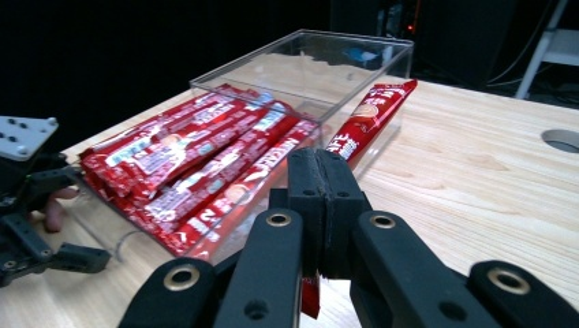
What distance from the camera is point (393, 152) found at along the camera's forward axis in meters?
0.354

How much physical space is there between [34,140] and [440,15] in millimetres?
1941

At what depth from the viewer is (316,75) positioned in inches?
16.61

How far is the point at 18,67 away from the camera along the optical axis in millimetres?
755

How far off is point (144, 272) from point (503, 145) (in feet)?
1.328

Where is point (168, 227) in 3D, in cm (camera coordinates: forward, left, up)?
(17.5, 7.1, -3.8)

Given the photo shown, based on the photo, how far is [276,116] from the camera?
240mm

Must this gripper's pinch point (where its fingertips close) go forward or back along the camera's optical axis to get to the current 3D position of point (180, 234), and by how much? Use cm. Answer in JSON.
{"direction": "forward", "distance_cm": 5.9}

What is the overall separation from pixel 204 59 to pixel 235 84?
0.962 meters

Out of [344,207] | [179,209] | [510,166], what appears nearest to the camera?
[344,207]

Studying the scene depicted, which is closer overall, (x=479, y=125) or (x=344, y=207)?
(x=344, y=207)

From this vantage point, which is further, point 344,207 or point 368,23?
point 368,23

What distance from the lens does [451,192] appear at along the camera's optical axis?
0.972 ft

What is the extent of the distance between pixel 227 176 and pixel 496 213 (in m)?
0.244

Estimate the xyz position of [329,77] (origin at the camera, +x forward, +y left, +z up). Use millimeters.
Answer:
(409, -56, 119)

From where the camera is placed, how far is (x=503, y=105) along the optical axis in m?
0.413

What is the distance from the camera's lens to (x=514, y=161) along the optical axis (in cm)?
32.2

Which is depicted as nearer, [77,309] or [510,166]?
[77,309]

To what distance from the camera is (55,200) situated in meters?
0.310

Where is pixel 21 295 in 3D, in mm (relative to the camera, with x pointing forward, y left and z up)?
(251, 227, -112)

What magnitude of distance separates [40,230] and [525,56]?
213.8 centimetres

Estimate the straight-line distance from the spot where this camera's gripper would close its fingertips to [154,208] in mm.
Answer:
114

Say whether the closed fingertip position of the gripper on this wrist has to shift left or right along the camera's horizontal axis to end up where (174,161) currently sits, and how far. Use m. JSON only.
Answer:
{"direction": "left", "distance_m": 0.083}

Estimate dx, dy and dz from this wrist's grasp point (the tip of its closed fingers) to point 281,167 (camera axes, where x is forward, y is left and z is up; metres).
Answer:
(0.096, 0.014, 0.004)

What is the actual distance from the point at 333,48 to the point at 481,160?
0.219 metres

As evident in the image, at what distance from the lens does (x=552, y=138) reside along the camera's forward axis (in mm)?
353

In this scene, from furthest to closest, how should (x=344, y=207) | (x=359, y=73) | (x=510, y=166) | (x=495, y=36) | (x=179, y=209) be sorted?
(x=495, y=36)
(x=359, y=73)
(x=510, y=166)
(x=179, y=209)
(x=344, y=207)
